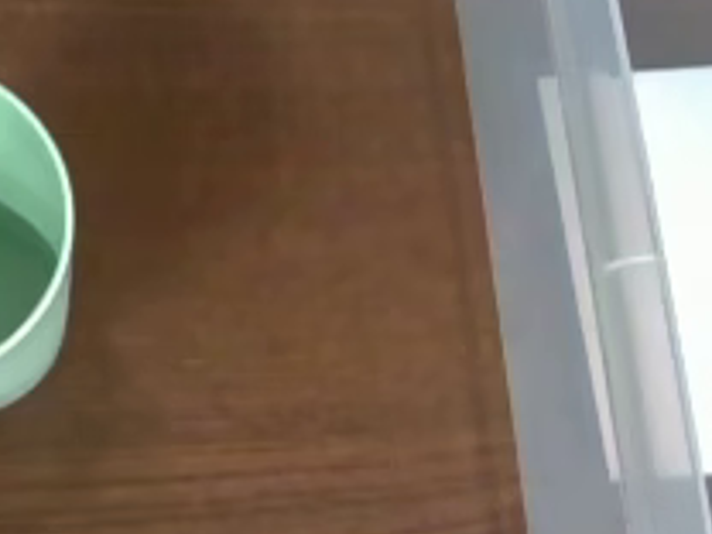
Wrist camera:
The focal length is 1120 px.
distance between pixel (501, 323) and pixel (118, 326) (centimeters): 11.3
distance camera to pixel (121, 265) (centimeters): 32.9
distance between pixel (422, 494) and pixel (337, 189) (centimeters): 9.5
